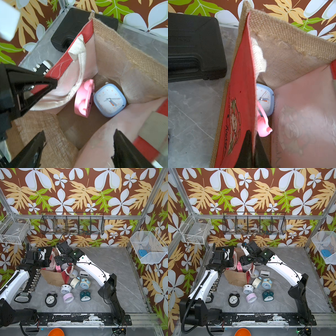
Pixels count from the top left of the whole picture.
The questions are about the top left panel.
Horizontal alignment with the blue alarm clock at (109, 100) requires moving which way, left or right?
Right.
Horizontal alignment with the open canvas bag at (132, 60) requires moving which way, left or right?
Right.
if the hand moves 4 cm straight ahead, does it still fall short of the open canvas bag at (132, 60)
Yes.
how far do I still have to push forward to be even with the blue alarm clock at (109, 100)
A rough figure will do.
20 cm.
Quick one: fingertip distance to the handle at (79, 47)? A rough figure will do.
13 cm.
